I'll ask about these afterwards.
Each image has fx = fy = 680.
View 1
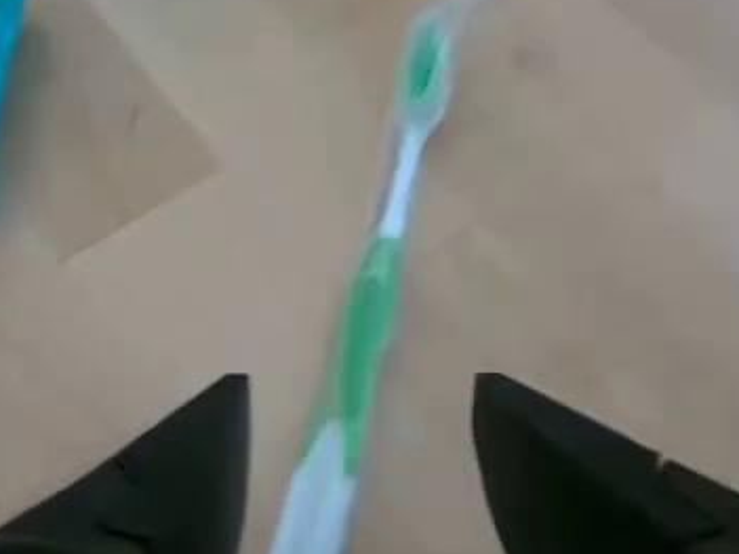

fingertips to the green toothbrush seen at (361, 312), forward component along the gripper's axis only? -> 5.6 cm.
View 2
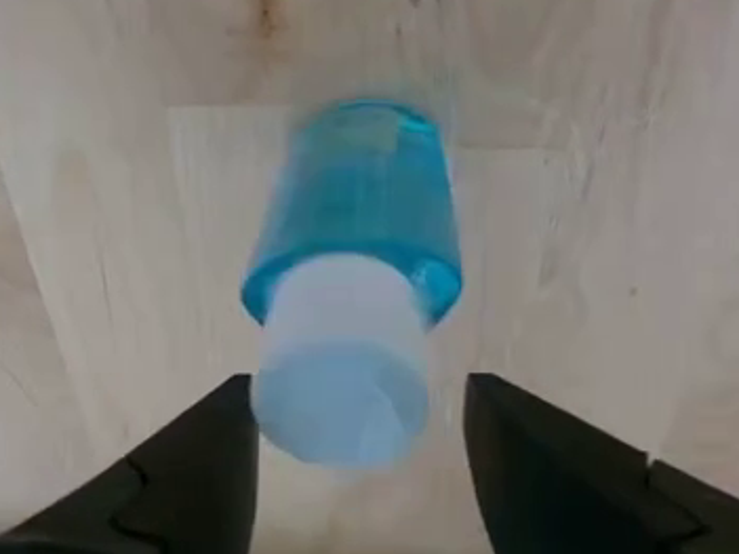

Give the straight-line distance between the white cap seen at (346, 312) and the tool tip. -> 2.5 cm.
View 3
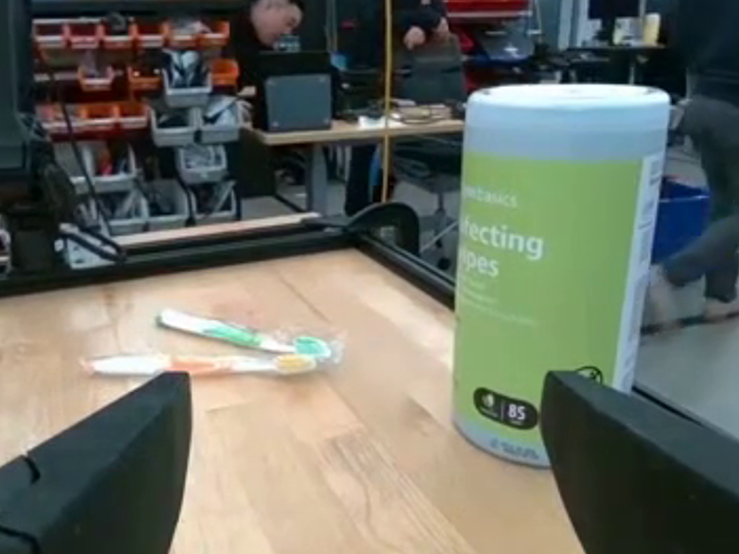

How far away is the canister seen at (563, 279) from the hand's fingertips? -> 28.4 cm.
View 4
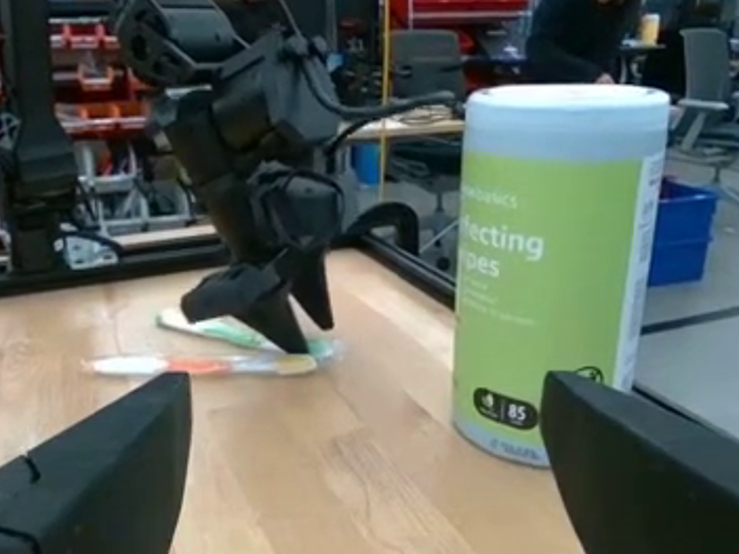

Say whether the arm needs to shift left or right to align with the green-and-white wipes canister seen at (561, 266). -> Right.
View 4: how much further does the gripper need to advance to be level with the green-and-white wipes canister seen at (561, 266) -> 24.3 cm.
